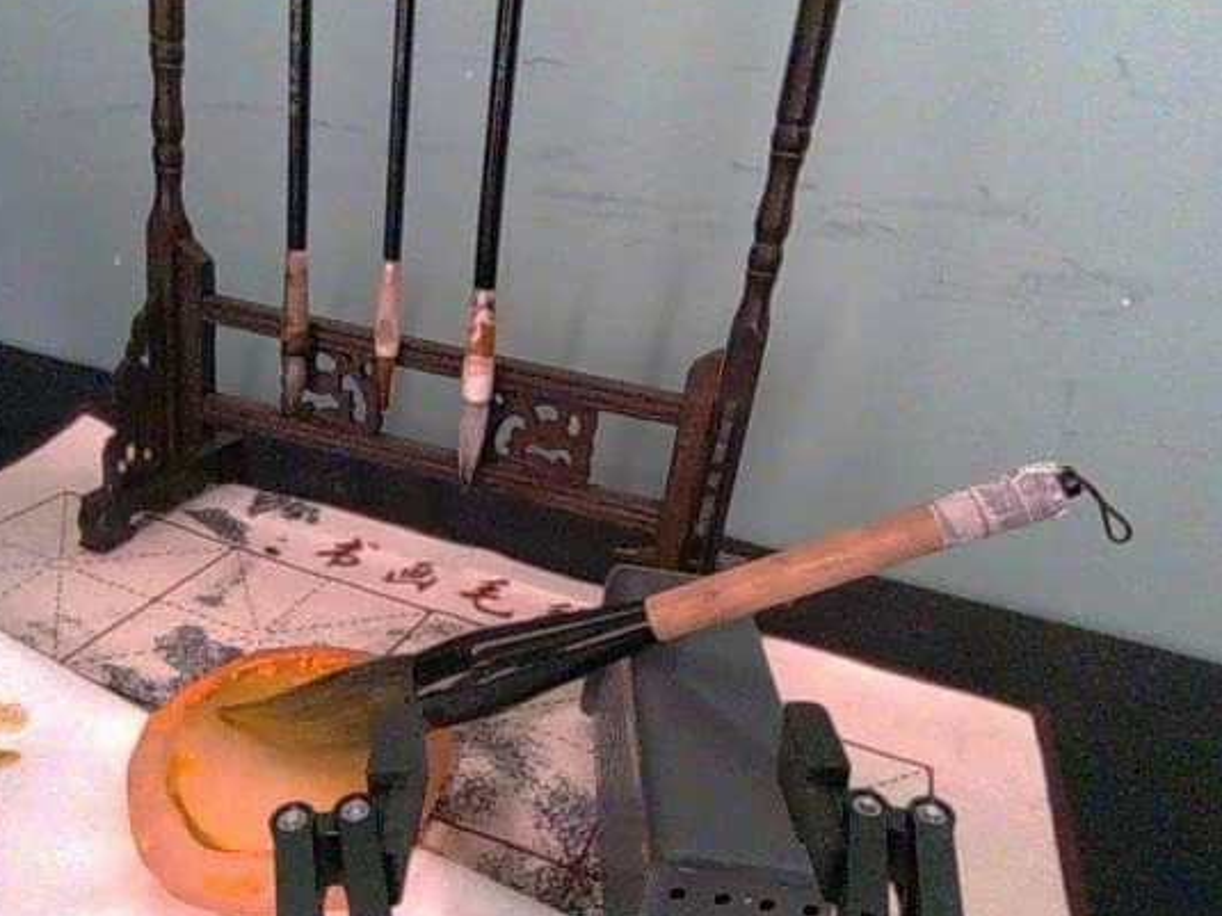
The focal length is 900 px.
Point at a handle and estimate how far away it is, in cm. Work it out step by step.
Pixel: (1028, 494)
Endpoints: (650, 615), (1061, 485)
Span in pixels = √((1061 - 650)² + (615 - 485)²) = 431 px
Physical span ≈ 11.1 cm
Distance = focal length × physical span / span in pixels = 900 × 11.1 / 431 = 23.2 cm
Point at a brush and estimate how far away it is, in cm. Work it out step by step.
Pixel: (480, 675)
Endpoints: (261, 738), (1077, 495)
Span in pixels = √((1077 - 261)² + (738 - 495)²) = 851 px
Physical span ≈ 24.0 cm
Distance = focal length × physical span / span in pixels = 900 × 24.0 / 851 = 25.4 cm
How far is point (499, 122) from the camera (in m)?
0.32
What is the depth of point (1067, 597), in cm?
43.2
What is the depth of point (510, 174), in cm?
45.7
